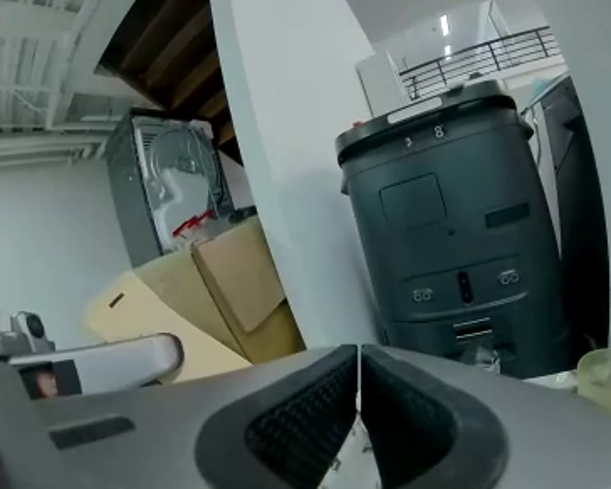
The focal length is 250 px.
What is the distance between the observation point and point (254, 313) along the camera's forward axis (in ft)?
2.27

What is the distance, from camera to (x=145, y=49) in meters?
1.46

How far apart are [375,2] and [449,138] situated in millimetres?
5447

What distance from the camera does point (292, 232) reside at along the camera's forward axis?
2.407 ft

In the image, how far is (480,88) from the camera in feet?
1.30

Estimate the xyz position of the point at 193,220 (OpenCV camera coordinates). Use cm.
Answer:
(-48.4, -9.5, 108.4)

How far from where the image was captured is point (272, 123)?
29.03 inches

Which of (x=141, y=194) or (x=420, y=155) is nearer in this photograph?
(x=420, y=155)

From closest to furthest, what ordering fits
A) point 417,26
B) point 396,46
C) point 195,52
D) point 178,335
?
point 178,335
point 195,52
point 417,26
point 396,46

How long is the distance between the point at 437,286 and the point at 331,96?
3.449 ft

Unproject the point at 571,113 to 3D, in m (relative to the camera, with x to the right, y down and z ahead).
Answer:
(0.756, -0.373, 0.422)

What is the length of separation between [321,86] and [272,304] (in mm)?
998

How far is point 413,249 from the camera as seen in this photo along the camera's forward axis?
2.017 feet

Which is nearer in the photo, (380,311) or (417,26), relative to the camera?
(380,311)

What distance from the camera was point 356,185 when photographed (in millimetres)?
684

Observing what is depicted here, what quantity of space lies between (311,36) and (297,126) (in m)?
0.73

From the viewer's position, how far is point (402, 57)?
169.34 inches

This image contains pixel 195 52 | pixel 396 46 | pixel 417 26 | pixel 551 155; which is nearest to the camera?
pixel 551 155

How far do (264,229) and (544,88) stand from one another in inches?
42.67

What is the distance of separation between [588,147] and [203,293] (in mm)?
1150

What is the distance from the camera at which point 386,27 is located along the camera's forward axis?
3.91 meters

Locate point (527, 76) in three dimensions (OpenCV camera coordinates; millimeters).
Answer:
(4206, -3269, 3081)

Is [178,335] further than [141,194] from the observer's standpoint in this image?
No
